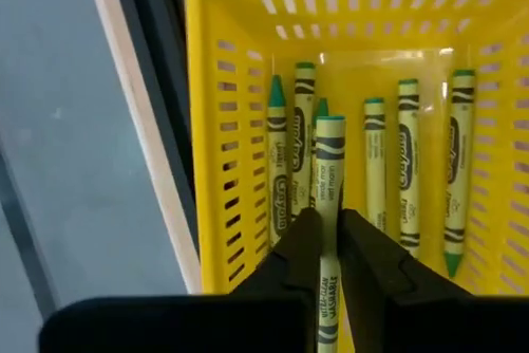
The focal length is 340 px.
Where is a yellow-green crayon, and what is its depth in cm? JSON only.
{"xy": [461, 110], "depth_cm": 14.1}
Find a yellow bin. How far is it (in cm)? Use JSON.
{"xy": [386, 26], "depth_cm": 12.7}
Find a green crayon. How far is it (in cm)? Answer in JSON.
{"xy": [375, 111], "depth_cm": 14.5}
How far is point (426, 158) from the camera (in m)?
0.151
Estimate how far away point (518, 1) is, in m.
0.105
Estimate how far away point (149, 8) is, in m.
0.142
